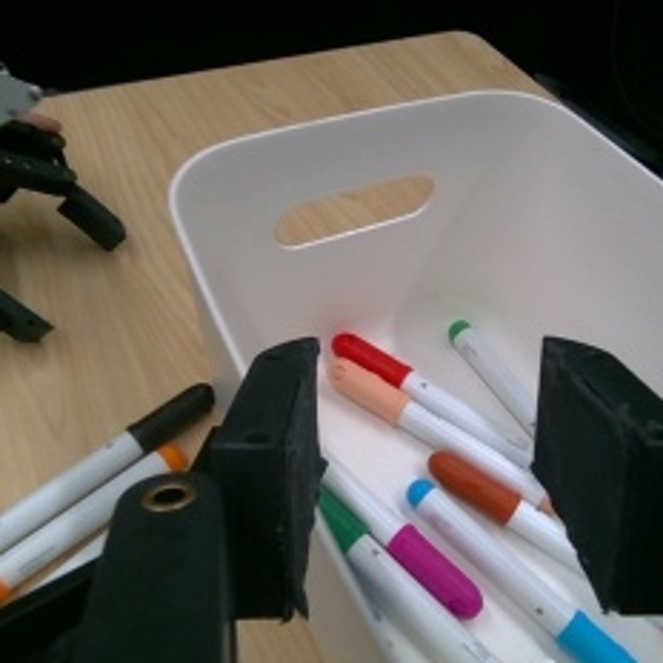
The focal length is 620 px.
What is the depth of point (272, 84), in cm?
53.4
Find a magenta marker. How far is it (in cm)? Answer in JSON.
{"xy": [421, 558], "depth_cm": 26.7}
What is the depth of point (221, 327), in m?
0.177
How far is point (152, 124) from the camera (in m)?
0.483
